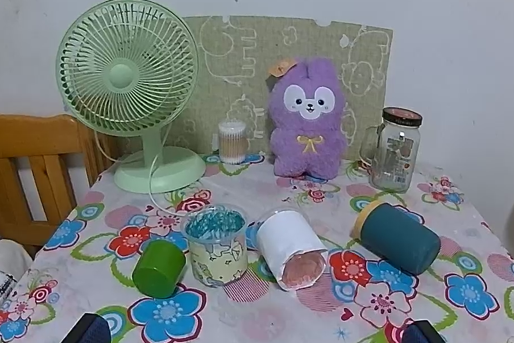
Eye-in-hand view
the purple plush rabbit @ (307, 122) broader than 6 cm
[a] No
[b] Yes
[b]
the small green cup @ (159, 267) broader than 2 cm
[a] No
[b] Yes
[b]
Depth to the teal cup @ (398, 236), please.
[a] 42 cm
[b] 60 cm
[c] 20 cm
[d] 29 cm
[a]
What's the spatial distance between the small green cup @ (159, 267) and the white cup @ (293, 247)?
[a] 28 cm
[b] 14 cm
[c] 55 cm
[d] 108 cm
[b]
Compute the depth of the small green cup @ (159, 267) in camera coordinates.
[a] 36 cm
[b] 19 cm
[c] 11 cm
[a]
Which of the green desk fan @ (131, 88) and the purple plush rabbit @ (307, 122) is at the greater distance from the camera?
[a] the green desk fan
[b] the purple plush rabbit
[b]
What's the depth of the patterned cup @ (219, 244) in this frame?
[a] 19 cm
[b] 36 cm
[b]
